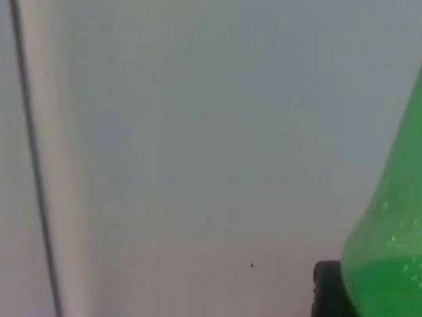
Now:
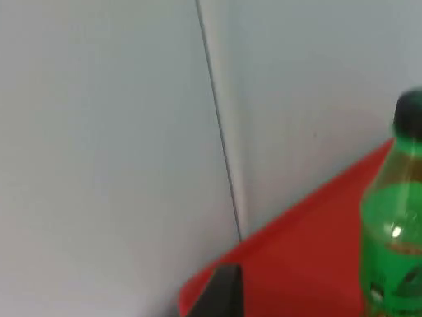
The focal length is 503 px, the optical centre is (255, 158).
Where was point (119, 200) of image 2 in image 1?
out of view
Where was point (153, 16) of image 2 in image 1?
out of view
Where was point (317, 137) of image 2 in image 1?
[263, 261]
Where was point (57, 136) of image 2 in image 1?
out of view
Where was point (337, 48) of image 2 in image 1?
[295, 100]
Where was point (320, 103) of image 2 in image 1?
[267, 193]
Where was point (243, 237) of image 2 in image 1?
out of view
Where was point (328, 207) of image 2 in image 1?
out of view
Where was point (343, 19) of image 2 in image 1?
[303, 51]
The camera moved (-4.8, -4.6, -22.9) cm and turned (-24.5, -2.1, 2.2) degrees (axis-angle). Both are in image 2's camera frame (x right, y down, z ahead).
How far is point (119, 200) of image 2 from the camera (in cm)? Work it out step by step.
Match in image 1: out of view, so can't triangulate
Estimated depth ~ 37.6 cm
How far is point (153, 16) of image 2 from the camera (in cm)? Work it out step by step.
Match in image 1: out of view, so can't triangulate
Estimated depth ~ 32.5 cm
